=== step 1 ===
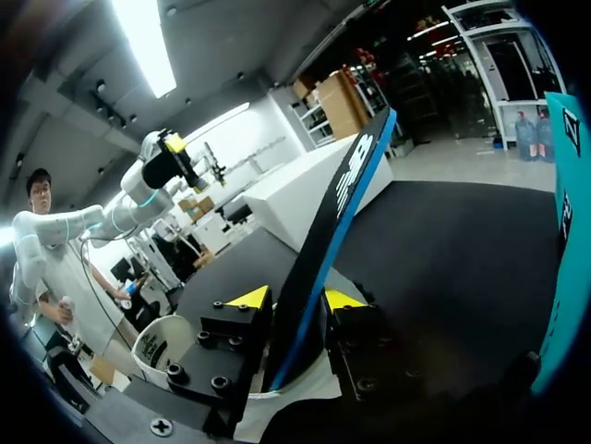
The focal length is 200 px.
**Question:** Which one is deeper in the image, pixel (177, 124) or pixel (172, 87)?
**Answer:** pixel (177, 124)

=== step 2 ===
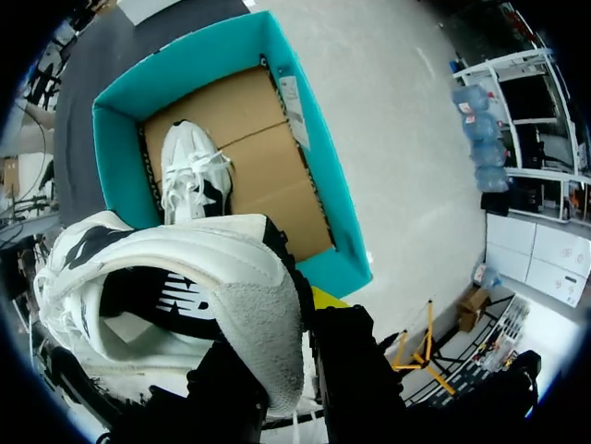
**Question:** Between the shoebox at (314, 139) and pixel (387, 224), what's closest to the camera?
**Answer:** the shoebox at (314, 139)

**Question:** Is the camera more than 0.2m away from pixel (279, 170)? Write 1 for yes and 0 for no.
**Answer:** 1

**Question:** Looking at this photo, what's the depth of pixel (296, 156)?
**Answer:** 0.34m

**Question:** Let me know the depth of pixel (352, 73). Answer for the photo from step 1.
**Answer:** 2.49m

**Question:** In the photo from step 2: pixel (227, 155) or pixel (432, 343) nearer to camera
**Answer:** pixel (227, 155)

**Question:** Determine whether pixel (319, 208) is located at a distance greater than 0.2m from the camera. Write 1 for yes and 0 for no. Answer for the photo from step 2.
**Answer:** 1

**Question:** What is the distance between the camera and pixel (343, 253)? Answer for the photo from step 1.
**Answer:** 0.33m

